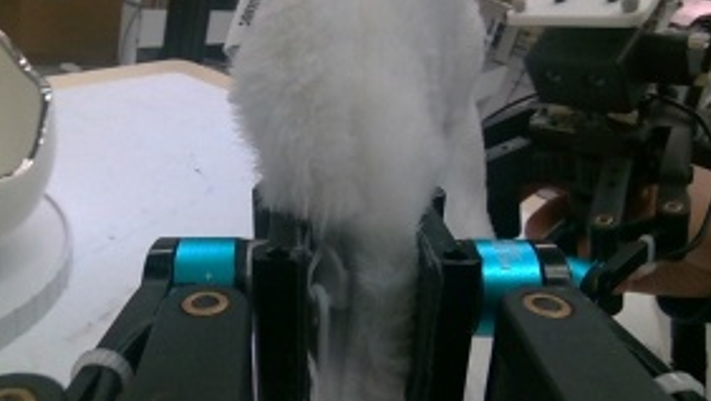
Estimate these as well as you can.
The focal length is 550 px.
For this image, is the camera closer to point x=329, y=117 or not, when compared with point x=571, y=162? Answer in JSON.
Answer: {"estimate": true}
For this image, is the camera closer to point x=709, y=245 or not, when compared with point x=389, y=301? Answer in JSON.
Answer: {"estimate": false}
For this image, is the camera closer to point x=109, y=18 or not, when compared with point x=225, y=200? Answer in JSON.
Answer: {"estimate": false}
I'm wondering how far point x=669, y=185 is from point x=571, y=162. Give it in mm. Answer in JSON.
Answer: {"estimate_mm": 37}
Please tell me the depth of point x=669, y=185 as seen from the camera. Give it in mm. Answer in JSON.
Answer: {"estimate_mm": 228}
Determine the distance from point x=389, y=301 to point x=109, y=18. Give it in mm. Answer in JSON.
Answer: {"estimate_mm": 2749}
